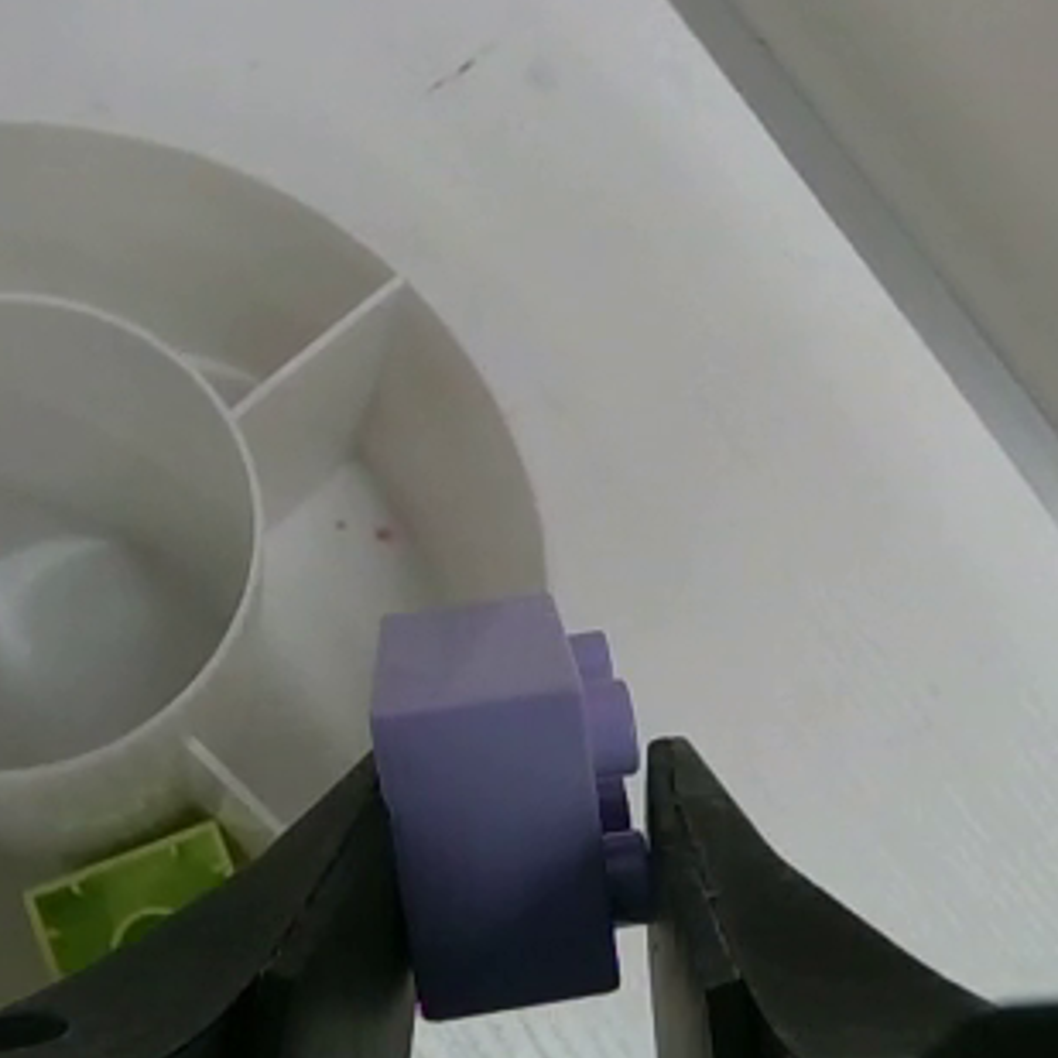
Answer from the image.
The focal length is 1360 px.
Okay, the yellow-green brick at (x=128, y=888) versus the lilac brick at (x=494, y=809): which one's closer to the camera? lilac brick
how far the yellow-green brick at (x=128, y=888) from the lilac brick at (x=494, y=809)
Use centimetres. 11.6
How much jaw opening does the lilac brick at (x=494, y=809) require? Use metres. 0.023
